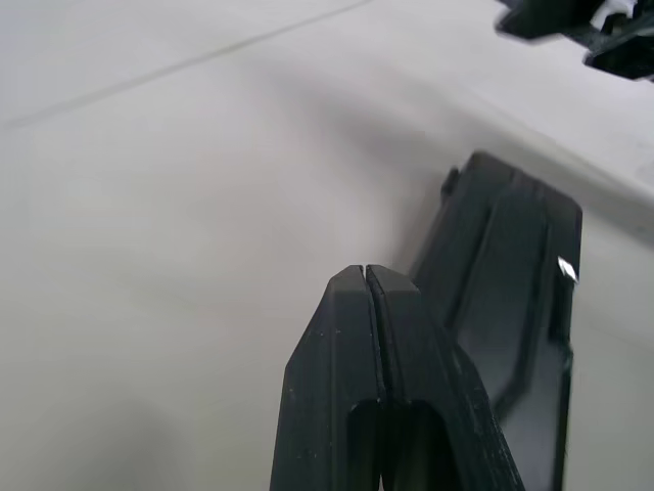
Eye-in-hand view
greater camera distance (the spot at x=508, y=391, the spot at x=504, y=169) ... The spot at x=504, y=169
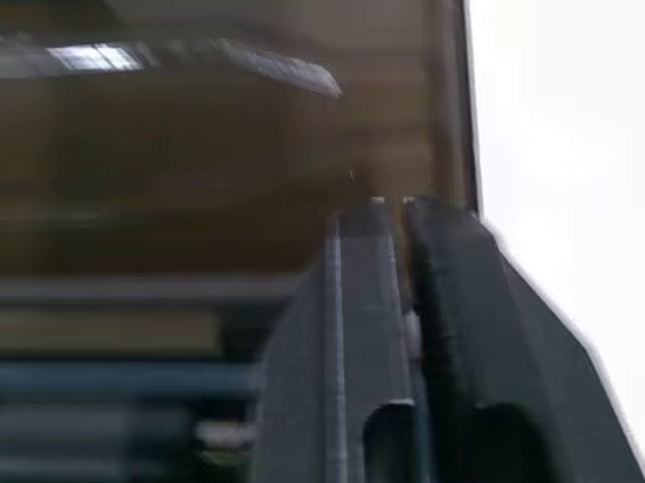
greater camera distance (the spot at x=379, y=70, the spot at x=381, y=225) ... The spot at x=379, y=70
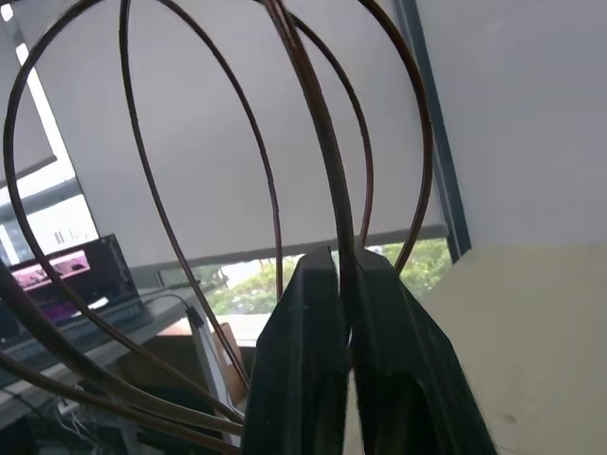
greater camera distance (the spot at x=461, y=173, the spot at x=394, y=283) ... The spot at x=461, y=173
